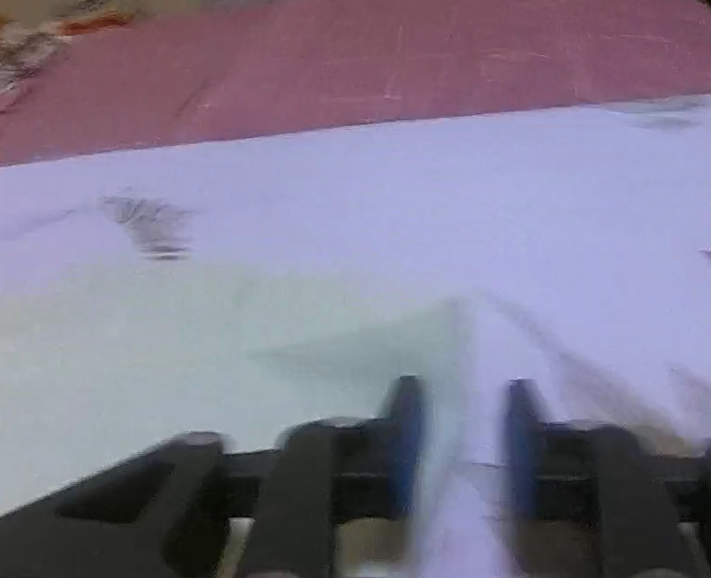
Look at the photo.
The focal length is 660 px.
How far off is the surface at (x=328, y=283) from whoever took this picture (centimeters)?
20.6 cm.
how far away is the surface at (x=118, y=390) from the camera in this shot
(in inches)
7.2 in.
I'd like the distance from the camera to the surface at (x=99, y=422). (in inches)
6.9 in.
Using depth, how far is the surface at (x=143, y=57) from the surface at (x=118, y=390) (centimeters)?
146.3 cm.
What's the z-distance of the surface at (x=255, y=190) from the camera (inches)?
10.1 in.
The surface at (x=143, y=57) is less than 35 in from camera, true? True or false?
False.
